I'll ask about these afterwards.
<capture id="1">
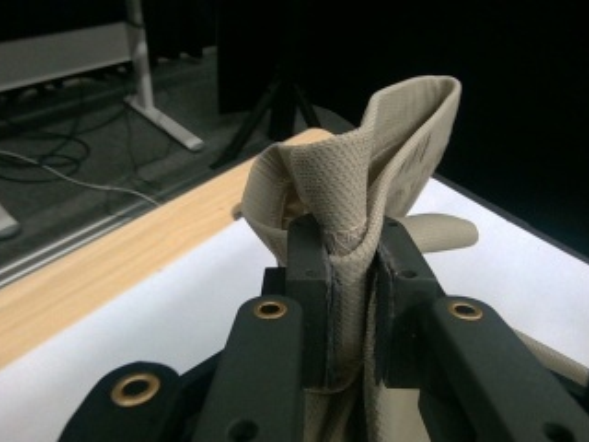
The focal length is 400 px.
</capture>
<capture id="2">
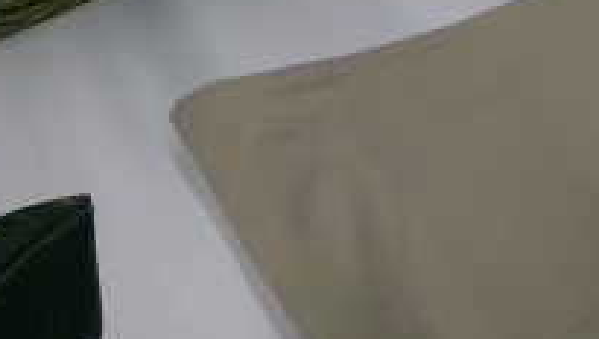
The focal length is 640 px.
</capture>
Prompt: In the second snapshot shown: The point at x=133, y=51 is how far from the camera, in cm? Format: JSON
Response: {"estimate_cm": 30.9}

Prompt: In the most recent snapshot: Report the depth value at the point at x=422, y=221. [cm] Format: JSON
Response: {"estimate_cm": 21.4}

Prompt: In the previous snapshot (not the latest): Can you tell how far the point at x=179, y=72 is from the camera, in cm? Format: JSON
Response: {"estimate_cm": 217.2}

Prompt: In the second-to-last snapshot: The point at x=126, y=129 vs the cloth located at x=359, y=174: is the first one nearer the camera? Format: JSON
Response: {"estimate": false}

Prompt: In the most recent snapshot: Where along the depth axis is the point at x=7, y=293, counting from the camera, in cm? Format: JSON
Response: {"estimate_cm": 6.2}

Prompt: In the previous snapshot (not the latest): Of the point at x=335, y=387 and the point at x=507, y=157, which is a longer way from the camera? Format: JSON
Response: {"estimate": "point at x=507, y=157"}

